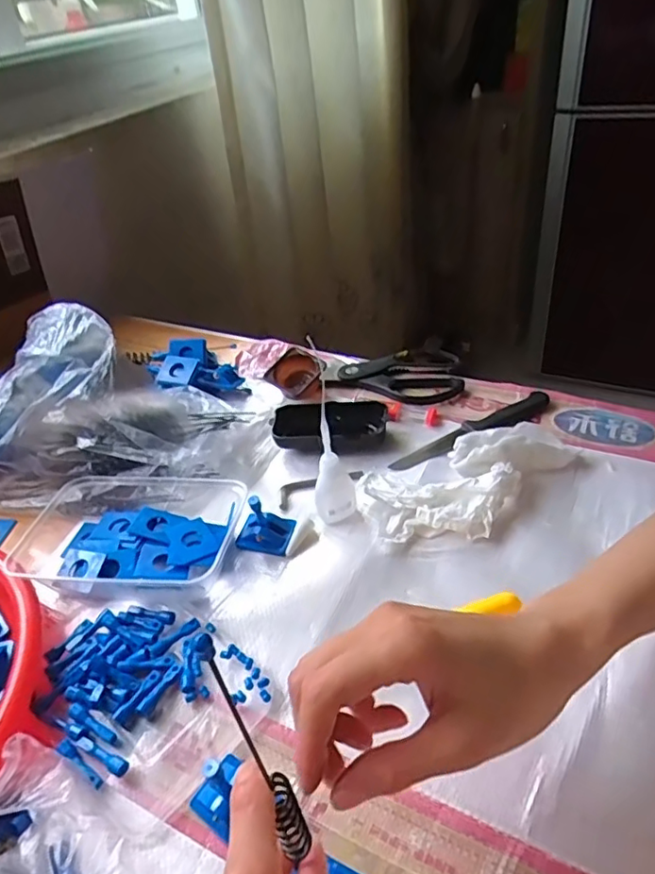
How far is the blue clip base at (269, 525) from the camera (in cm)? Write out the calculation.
Edges: (257, 496), (240, 550)
Real size ≈ 4.5 cm
Size in the image = √((257 − 240)² + (550 − 496)²) = 57 px
Focal length ≈ 580 px
Distance = focal length × real size ÷ size in the image = 580 × 4.5 ÷ 57 = 45.8 cm
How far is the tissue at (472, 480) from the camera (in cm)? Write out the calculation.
Edges: (369, 528), (574, 448)
Real size ≈ 18.0 cm
Size in the image = √((574 − 369)² + (528 − 448)²) = 220 px
Distance = focal length × real size ÷ size in the image = 580 × 18.0 ÷ 220 = 47.5 cm
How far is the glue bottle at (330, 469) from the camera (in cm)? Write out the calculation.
Edges: (325, 362), (325, 525)
Real size ≈ 12.3 cm
Size in the image = 525 − 362 = 163 px
Distance = focal length × real size ÷ size in the image = 580 × 12.3 ÷ 163 = 43.8 cm
